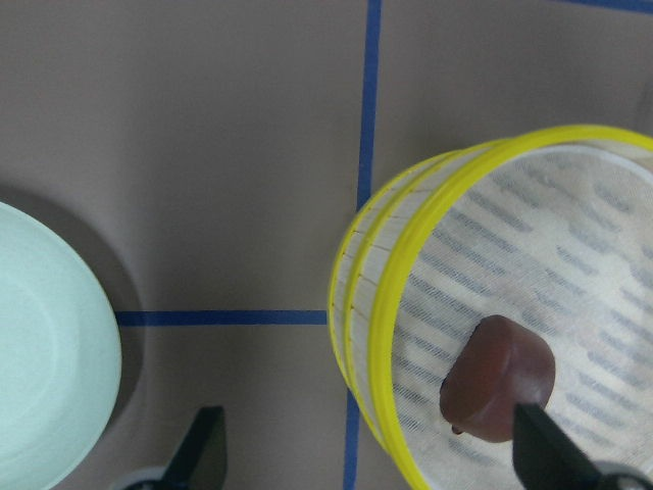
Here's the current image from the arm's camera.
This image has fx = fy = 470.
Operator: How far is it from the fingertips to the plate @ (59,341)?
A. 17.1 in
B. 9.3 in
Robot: B
